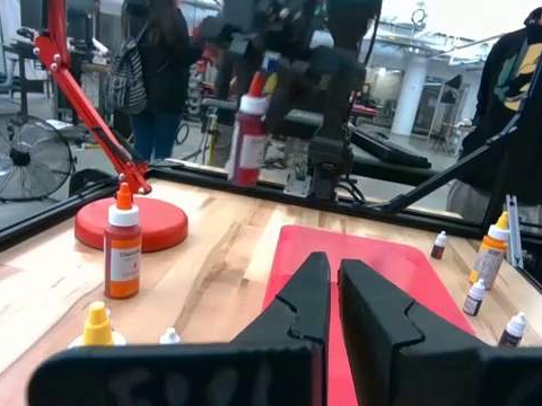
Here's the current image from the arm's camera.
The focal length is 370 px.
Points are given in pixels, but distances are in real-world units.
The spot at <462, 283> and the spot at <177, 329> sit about 42 cm from each other.
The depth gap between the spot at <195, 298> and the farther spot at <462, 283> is 12 cm.
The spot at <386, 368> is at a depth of 6 cm.
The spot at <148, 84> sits 225 cm from the camera.
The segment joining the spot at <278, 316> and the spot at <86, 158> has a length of 363 cm.
